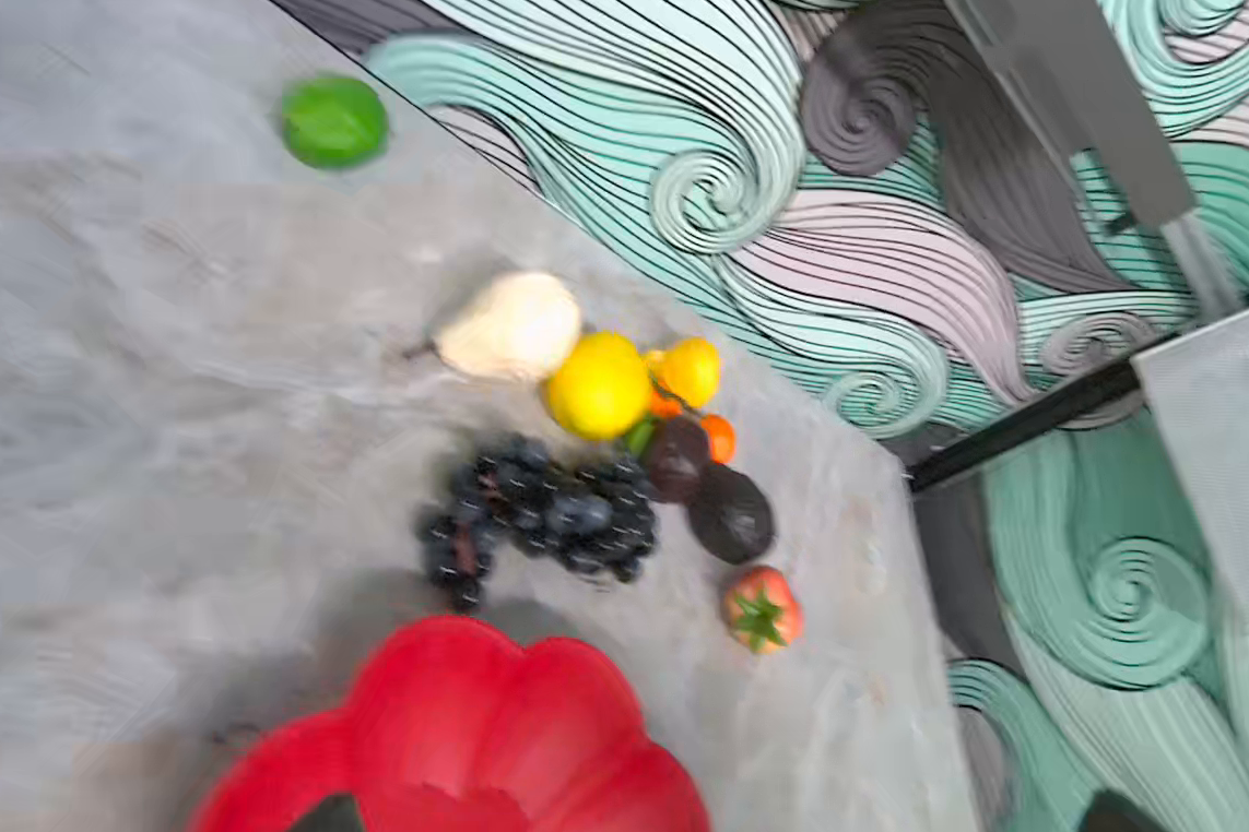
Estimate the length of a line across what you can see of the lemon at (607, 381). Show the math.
True size ≈ 7.0 cm
Edge pixels: (569, 430), (634, 347)
Apparent size = sqrt((634 - 569)^2 + (430 - 347)^2) = 105 px
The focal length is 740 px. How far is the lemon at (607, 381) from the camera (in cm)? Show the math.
Distance from the camera = focal length * true size / apparent size = 740 * 7.0 / 105 = 49.3 cm
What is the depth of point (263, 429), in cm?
36.7
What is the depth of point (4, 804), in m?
0.249
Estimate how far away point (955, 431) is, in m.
0.924
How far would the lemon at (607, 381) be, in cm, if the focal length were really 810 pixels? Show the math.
Distance from the camera = focal length * true size / apparent size = 810 * 7.0 / 105 = 54.0 cm
